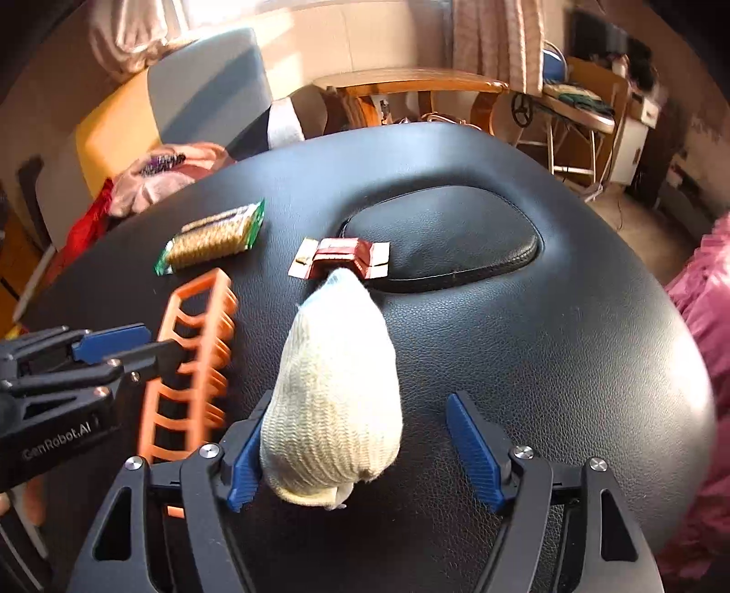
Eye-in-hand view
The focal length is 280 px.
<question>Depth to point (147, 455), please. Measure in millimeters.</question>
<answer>99</answer>
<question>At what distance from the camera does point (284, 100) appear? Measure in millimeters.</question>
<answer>666</answer>
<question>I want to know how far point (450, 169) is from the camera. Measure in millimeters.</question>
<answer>251</answer>
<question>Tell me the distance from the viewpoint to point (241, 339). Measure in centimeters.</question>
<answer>16.0</answer>
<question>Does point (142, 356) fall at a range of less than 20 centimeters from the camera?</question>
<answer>yes</answer>
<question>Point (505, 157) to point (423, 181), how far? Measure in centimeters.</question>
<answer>13.3</answer>
